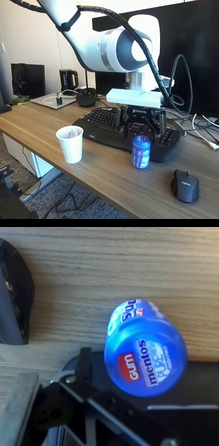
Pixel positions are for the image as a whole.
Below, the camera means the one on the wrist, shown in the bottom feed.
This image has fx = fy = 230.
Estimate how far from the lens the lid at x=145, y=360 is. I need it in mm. 145
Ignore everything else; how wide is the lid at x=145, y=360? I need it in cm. 5.2
